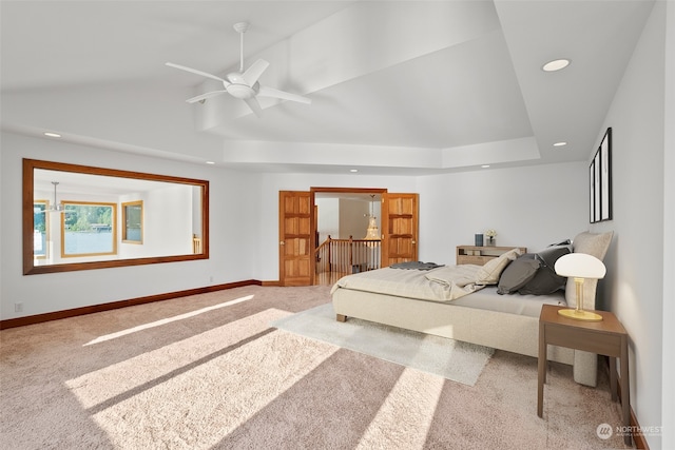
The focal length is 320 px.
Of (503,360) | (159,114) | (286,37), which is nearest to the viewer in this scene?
(503,360)

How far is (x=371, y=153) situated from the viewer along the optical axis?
5922 millimetres

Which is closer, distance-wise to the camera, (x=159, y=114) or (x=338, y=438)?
(x=338, y=438)

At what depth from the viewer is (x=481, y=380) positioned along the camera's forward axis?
8.32 ft

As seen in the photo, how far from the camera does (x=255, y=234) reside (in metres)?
6.86

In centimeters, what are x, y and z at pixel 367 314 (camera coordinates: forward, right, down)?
(377, 36, 106)

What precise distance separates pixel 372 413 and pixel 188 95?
5116mm

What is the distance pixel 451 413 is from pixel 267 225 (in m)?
5.38

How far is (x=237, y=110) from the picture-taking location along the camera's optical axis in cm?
451

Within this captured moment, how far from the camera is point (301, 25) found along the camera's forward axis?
3.44m

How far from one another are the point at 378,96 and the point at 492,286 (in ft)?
7.99

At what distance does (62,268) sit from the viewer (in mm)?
4281

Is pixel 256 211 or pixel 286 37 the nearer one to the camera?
pixel 286 37

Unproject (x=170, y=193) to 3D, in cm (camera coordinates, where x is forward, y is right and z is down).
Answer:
(677, -355, -67)

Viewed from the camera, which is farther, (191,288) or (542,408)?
(191,288)

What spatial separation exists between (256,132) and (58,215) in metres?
3.54

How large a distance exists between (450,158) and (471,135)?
0.84 meters

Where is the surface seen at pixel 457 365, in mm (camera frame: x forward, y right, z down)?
(2809, 1054, 1235)

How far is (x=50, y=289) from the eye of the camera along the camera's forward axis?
4.18 meters

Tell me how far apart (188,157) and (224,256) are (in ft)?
6.78

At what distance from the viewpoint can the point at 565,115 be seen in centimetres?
318

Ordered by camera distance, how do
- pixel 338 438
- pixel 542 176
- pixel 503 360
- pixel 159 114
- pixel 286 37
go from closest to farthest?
pixel 338 438
pixel 503 360
pixel 286 37
pixel 159 114
pixel 542 176

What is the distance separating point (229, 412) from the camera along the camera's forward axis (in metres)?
2.11
